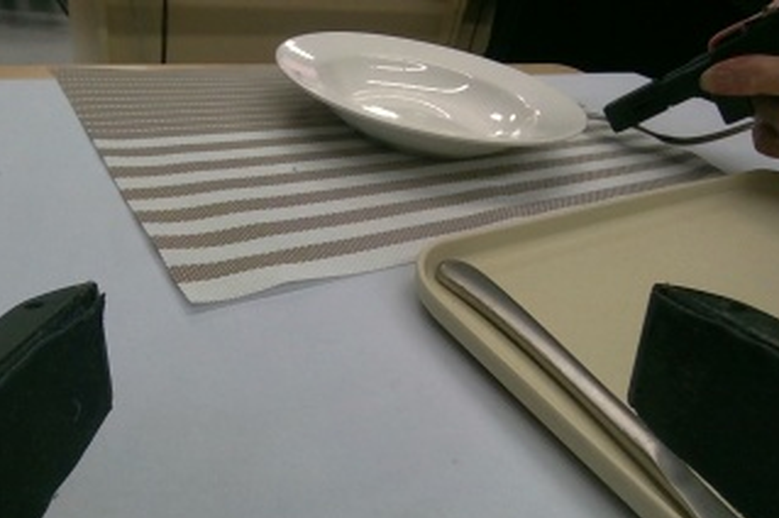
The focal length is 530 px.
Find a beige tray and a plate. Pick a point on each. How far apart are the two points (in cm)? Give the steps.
Beige tray: at (772, 233), depth ≈ 32.9 cm
Plate: at (431, 91), depth ≈ 42.5 cm
Difference in the image plane ≈ 22.9 cm
Depth difference = 42.5 - 32.9 = 9.6 cm
Total distance = √(difference in the image plane² + depth difference²) = √(22.9² + 9.6²) = 24.8 cm
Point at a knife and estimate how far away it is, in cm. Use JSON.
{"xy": [579, 394], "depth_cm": 18.2}
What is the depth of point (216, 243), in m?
0.234
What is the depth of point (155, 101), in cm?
35.1
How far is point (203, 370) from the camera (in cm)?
17.6
